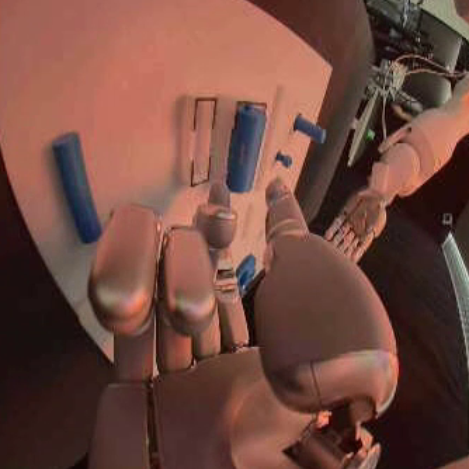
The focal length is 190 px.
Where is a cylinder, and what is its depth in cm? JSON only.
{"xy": [245, 145], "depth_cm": 14.9}
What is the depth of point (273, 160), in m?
0.244
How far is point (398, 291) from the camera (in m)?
1.221
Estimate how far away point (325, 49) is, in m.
0.218
